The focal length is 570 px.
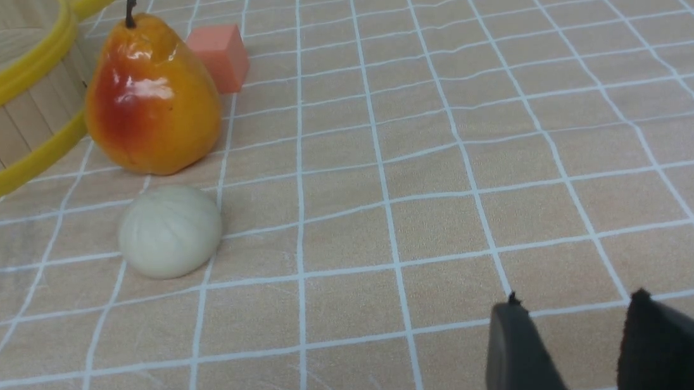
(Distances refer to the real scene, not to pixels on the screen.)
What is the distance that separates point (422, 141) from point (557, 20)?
17.5cm

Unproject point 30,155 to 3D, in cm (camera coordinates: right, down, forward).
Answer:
(-20.6, -2.6, 37.7)

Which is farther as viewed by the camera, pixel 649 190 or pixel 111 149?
pixel 111 149

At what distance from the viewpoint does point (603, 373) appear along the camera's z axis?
0.761ft

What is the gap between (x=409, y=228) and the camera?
0.30 meters

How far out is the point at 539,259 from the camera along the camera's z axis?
27.6cm

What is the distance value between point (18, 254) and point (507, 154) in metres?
0.29

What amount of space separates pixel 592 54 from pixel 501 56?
2.39 inches

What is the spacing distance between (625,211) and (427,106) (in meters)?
0.14

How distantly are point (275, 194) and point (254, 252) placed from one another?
4.6cm

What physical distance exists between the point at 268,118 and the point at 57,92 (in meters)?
0.14

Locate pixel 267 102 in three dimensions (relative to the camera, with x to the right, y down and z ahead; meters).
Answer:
(-0.057, -0.066, 0.412)

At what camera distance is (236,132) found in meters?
0.39

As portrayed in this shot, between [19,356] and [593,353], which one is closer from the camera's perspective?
[593,353]

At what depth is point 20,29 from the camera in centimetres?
49.7

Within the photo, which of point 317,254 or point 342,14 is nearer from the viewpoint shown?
point 317,254

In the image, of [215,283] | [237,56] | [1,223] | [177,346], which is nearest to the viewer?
[177,346]

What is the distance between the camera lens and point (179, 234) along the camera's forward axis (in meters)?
0.28

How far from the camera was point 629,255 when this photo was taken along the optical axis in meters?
0.27

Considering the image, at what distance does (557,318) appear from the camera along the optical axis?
25.2 cm

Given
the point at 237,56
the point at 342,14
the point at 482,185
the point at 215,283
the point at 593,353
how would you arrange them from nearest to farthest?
the point at 593,353
the point at 215,283
the point at 482,185
the point at 237,56
the point at 342,14

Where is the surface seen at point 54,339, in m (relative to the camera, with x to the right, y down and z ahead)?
(-0.142, 0.070, 0.279)

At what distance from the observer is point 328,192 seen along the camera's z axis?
330 mm
